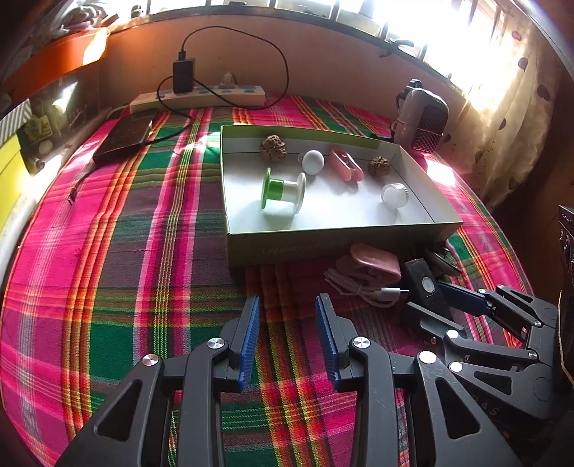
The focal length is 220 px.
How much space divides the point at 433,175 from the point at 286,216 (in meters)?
0.322

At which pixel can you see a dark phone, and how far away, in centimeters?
(125, 138), 20.7 centimeters

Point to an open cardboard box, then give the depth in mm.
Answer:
[323,236], 138 mm

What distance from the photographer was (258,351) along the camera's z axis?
0.117 metres

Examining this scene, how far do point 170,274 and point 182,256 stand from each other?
0.016 metres

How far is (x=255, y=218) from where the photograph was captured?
0.573ft

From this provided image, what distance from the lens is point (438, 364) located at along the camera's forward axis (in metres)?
0.058

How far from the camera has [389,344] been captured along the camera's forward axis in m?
0.132

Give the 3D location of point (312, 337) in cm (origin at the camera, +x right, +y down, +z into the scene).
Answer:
(1.6, 5.8, 12.8)

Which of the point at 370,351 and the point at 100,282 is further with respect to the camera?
the point at 100,282

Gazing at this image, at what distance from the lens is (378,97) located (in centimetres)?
46.6

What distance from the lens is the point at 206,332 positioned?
117mm

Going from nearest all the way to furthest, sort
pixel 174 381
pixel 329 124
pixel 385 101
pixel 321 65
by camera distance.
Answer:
1. pixel 174 381
2. pixel 329 124
3. pixel 321 65
4. pixel 385 101

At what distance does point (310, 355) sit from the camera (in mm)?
121

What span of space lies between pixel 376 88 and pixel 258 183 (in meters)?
0.501

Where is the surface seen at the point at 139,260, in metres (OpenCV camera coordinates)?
(-0.107, 0.012, 0.135)

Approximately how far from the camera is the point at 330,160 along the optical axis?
240 mm

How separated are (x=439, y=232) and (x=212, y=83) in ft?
1.684

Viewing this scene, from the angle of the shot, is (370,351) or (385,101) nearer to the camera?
(370,351)

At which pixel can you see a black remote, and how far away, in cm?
(426, 287), 13.9 cm
